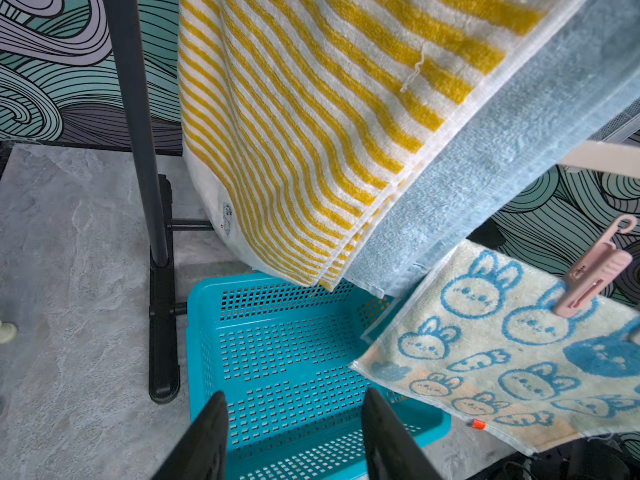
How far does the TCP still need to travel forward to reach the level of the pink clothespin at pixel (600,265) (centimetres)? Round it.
~10cm
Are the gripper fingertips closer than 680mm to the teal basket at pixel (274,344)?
Yes
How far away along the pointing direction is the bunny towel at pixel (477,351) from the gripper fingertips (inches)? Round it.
~5in
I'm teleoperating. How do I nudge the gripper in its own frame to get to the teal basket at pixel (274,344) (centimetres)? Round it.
Left by 4cm, down by 27cm, forward by 28cm
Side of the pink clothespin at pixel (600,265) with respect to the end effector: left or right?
Right
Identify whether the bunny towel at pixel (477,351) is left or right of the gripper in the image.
Right
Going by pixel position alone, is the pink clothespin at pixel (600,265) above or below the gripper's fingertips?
Above
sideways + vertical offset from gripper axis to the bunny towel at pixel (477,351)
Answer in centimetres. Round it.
Right by 18cm, down by 12cm
